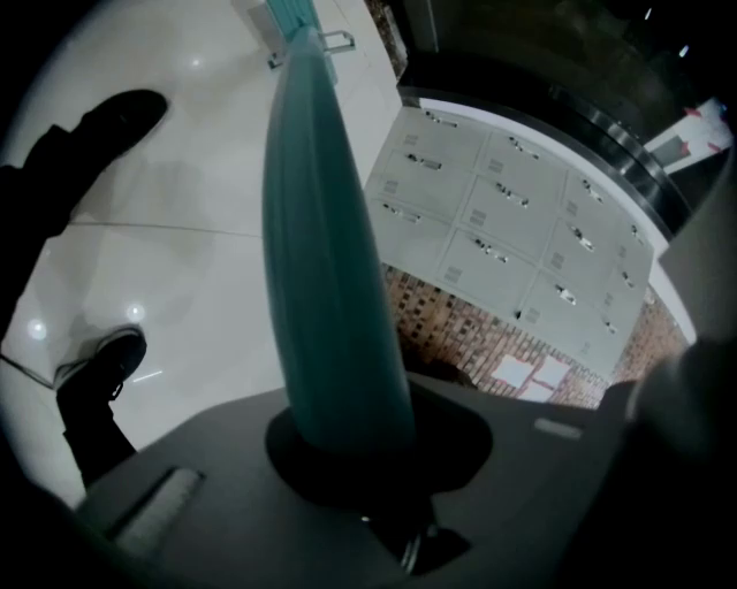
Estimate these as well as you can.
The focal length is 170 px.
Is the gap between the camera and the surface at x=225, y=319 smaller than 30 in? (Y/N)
Y.
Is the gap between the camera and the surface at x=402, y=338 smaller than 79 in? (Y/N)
Y.
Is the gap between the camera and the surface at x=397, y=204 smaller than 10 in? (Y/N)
N.
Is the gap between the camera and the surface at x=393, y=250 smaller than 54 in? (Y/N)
Y.
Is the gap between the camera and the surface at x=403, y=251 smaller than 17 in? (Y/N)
N.
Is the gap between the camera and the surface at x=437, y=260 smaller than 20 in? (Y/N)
N.
